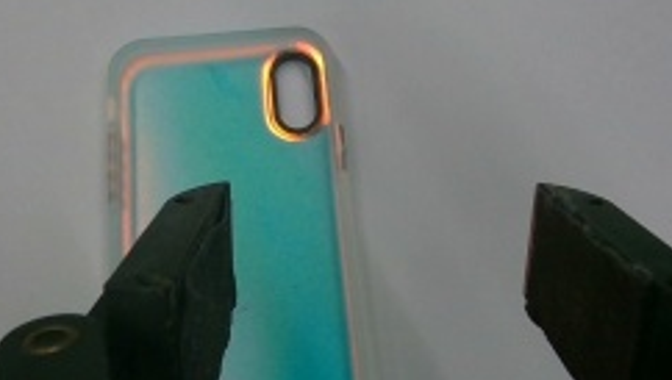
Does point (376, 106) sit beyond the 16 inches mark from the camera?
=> no
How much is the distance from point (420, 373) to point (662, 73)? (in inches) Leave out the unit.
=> 5.5
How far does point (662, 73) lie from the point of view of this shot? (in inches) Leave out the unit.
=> 8.6
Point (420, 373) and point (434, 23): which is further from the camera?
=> point (434, 23)
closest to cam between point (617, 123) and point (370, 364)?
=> point (370, 364)
